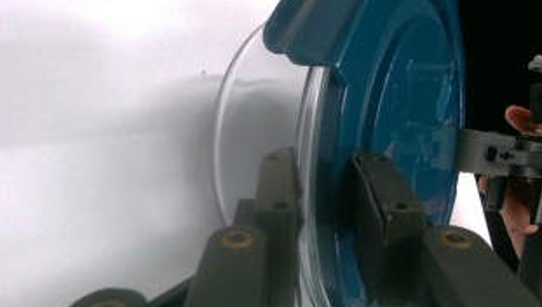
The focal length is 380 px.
quick check: the surface at (467, 260) or the surface at (433, 102) closer to cam?
surface at (467, 260)

Depth to the surface at (534, 171), please. Report lengths in cm. Just the number.
21.1

Which of the surface at (33, 35) or the surface at (448, 140) is the shorter distance from the camera?
surface at (33, 35)

Is the surface at (39, 56) less than 28 cm out from the lens? True or false?
true

What distance separates the surface at (49, 121) from the camera? Report lengths in cm. Just the number.
13.5

How far is the surface at (433, 102) to the surface at (39, 56)? Report lengths in cm. Just the number.
17.3

